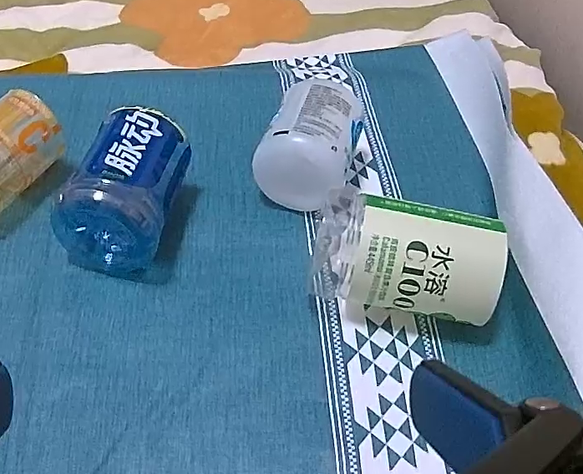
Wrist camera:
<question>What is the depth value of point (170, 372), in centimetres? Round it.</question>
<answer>33 cm</answer>
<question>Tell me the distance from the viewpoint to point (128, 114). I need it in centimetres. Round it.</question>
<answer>37 cm</answer>
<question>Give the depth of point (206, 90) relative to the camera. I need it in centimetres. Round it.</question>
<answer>49 cm</answer>
